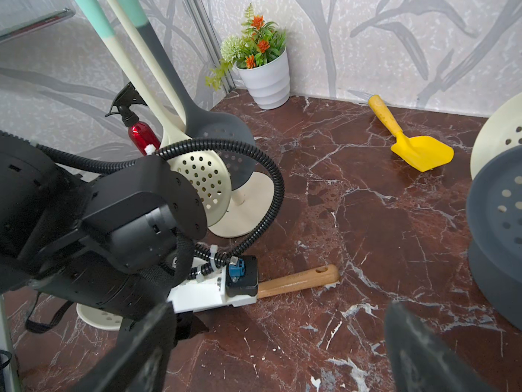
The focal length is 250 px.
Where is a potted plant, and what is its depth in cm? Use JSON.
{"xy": [252, 52], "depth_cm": 57.8}
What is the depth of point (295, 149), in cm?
52.6
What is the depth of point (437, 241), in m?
0.322
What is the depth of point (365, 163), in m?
0.444
